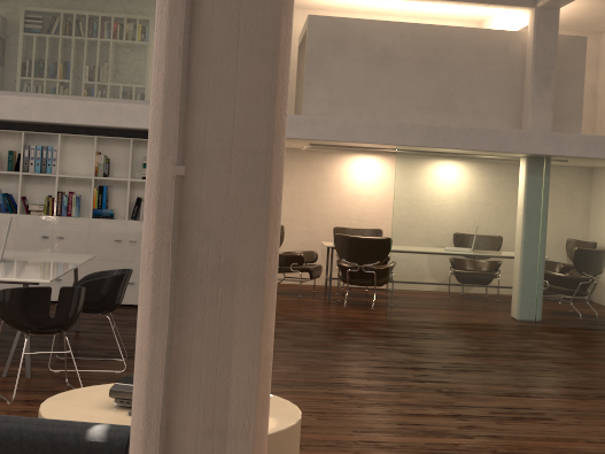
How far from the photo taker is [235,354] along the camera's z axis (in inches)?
122

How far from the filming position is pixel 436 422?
895 centimetres

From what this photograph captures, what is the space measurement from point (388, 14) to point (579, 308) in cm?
711

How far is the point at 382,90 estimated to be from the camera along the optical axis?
1638 cm

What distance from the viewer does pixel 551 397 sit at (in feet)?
33.8

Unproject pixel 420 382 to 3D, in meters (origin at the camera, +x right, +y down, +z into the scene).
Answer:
(1.25, 1.63, 10.73)

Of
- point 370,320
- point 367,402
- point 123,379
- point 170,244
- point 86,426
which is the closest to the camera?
point 170,244

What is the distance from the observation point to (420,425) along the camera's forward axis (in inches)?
346

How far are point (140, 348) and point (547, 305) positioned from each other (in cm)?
1326

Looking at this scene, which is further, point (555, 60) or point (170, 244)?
point (555, 60)

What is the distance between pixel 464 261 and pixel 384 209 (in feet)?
14.9

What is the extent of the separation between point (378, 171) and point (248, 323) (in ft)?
55.4

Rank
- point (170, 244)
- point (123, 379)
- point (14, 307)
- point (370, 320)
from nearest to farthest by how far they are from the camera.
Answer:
point (170, 244), point (123, 379), point (14, 307), point (370, 320)

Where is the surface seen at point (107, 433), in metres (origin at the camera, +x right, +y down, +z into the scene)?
(-0.69, 0.73, 3.70)

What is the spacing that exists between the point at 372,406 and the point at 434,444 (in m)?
1.33

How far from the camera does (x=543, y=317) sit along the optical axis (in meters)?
15.7

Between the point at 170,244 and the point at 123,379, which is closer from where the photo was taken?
the point at 170,244

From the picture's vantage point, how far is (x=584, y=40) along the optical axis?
16.5 m

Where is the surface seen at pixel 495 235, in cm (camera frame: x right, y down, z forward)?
(297, 12, 1555)

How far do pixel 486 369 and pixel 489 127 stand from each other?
5.92m

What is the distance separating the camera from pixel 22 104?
1464 centimetres

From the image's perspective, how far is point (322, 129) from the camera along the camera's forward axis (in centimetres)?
1490

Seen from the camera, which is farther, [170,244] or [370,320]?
[370,320]
